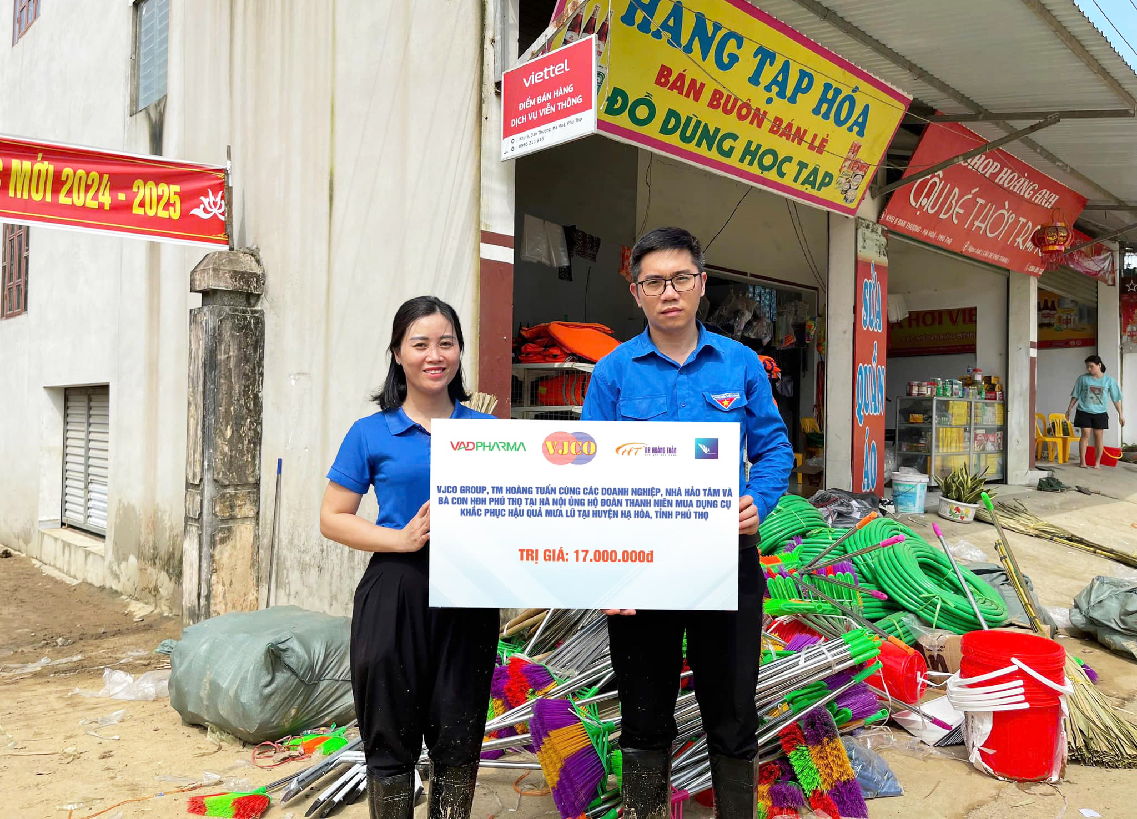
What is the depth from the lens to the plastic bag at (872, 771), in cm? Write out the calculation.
Opposite edges: (851, 735), (877, 798)
Actual size across the line of sight ≈ 27.0 cm
Apparent size = √((877 − 851)² + (798 − 735)²) = 68 px
Focal length ≈ 770 px
Distance = focal length × actual size / apparent size = 770 × 27.0 / 68 = 305.7 cm
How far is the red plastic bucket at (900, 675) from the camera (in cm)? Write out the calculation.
Opposite edges: (877, 657), (926, 681)
Actual size across the line of sight ≈ 25.6 cm
Apparent size = √((926 − 877)² + (681 − 657)²) = 55 px
Distance = focal length × actual size / apparent size = 770 × 25.6 / 55 = 358.4 cm
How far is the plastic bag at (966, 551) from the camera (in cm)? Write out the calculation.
Opposite edges: (949, 542), (984, 561)
Actual size across the line of sight ≈ 32.7 cm
Apparent size = √((984 − 949)² + (561 − 542)²) = 40 px
Distance = focal length × actual size / apparent size = 770 × 32.7 / 40 = 629.5 cm
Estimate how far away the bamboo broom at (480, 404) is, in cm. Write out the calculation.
Opposite edges: (463, 401), (495, 410)
Actual size across the line of sight ≈ 19.2 cm
Apparent size = √((495 − 463)² + (410 − 401)²) = 33 px
Distance = focal length × actual size / apparent size = 770 × 19.2 / 33 = 448.0 cm
